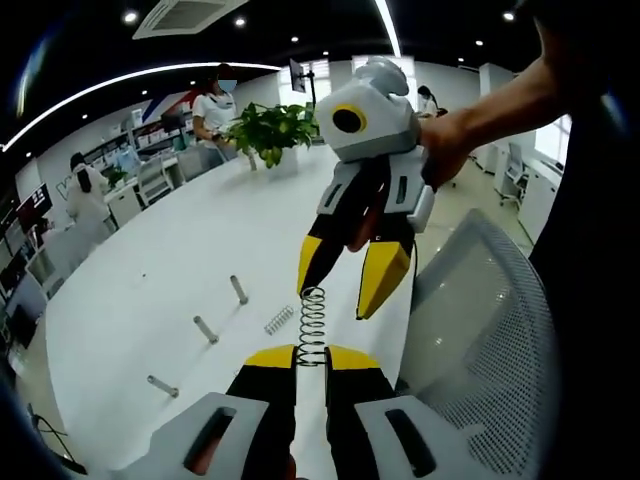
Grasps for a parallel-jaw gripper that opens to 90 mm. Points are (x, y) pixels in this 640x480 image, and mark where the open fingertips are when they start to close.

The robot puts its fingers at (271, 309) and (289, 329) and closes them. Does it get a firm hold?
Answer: Yes

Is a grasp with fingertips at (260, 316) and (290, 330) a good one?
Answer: Yes

